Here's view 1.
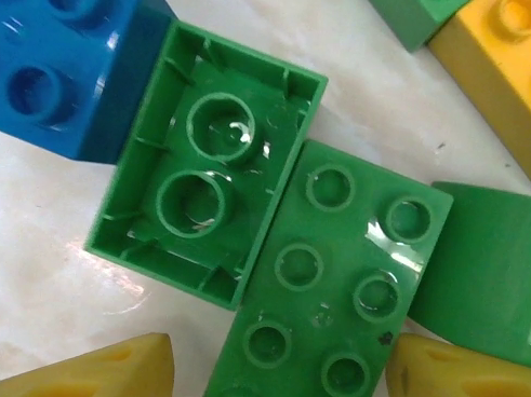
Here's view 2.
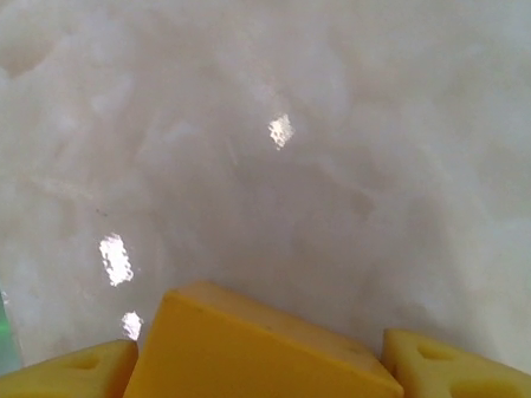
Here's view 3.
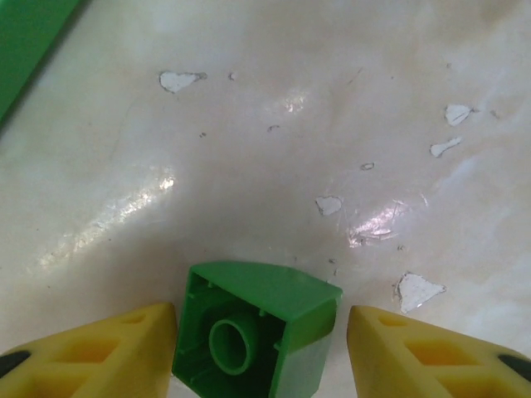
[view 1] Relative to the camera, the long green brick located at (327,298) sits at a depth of 7.9 cm.
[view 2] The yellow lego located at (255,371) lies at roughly 7.4 cm from the camera.
